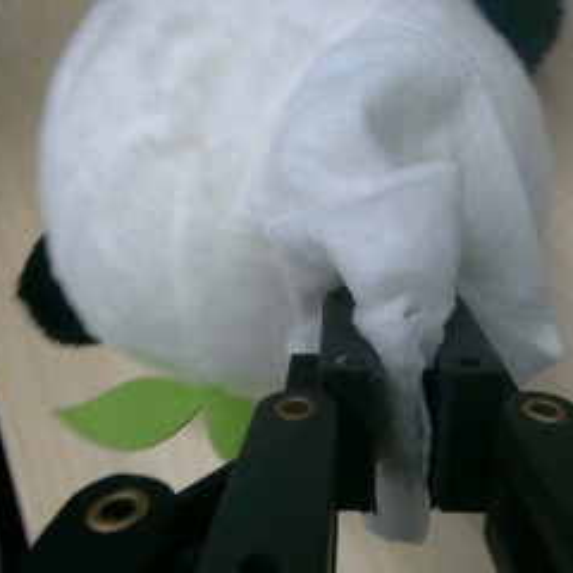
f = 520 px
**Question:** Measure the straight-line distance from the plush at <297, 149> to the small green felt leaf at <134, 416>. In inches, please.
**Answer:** 5.4

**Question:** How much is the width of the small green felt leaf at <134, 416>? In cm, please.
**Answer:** 2.5

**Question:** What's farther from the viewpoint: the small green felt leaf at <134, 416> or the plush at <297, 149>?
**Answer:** small green felt leaf

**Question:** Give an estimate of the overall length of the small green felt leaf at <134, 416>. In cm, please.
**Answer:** 4.4

